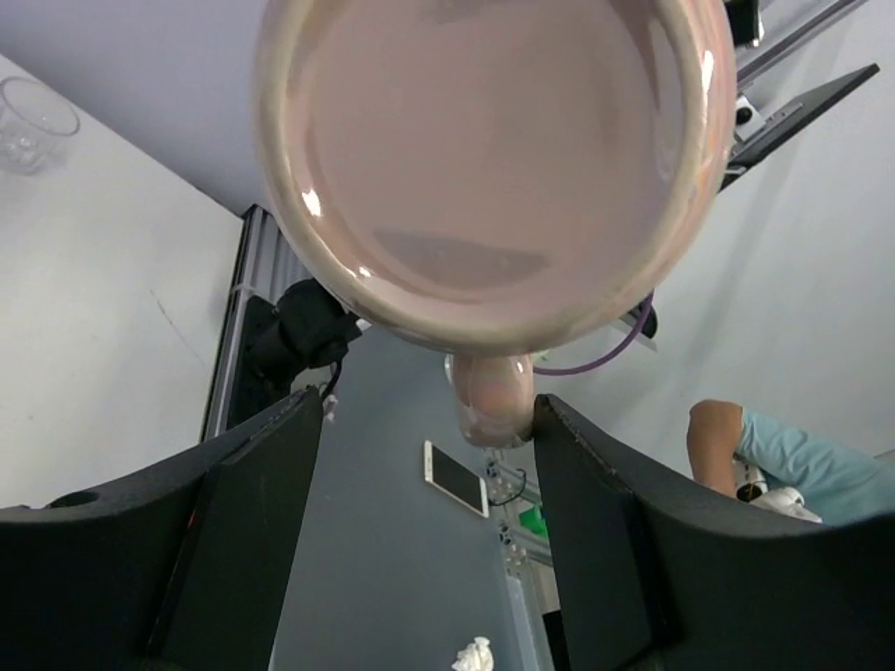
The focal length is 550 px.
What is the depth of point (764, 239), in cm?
107.9
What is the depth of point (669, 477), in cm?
8.8
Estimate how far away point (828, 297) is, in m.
1.200
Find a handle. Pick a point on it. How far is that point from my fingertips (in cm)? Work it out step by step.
Where the fingertips would meet: pixel (423, 404), depth ≈ 14.9 cm
Handle: pixel (490, 397), depth ≈ 12.7 cm
Forward = object depth - fingertip depth = 12.7 - 14.9 = -2.2 cm
Right of the fingertips ≈ 1.6 cm
Down from the fingertips ≈ -0.4 cm
Distance = √(forward² + right² + down²) = √((-2.2)² + 1.6² + (-0.4)²) = 2.7 cm
